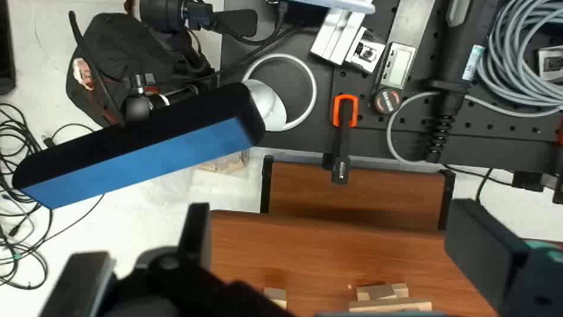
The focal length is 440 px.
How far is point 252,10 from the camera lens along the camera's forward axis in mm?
518

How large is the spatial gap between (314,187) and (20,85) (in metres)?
1.004

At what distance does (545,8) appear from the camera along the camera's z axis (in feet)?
1.650

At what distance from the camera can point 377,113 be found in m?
0.548

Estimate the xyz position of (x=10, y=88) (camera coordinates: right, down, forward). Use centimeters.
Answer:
(-85.2, -22.2, 133.8)

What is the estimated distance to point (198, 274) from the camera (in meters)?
0.107

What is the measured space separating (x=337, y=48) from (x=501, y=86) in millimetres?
194

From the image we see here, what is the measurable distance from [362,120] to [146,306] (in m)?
0.477

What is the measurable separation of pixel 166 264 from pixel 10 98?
4.950 feet

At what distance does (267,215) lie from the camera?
1.862 ft

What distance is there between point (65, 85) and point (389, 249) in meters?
1.147

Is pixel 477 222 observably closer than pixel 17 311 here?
Yes

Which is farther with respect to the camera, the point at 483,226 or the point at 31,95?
the point at 31,95

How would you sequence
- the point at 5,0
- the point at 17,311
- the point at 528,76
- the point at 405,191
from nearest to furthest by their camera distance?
the point at 528,76 → the point at 405,191 → the point at 5,0 → the point at 17,311

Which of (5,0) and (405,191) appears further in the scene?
(5,0)

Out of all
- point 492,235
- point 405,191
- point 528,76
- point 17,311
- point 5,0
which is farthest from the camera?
point 17,311

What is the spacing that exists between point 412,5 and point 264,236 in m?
0.324

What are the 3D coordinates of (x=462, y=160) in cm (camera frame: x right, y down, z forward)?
(22.4, 0.3, 55.7)

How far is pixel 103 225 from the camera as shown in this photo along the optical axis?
4.570ft

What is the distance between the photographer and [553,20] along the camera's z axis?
19.43 inches

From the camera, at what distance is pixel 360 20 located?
506 mm

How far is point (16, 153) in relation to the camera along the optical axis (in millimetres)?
1388

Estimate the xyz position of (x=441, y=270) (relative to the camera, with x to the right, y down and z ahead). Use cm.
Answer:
(19.8, 13.9, 55.3)
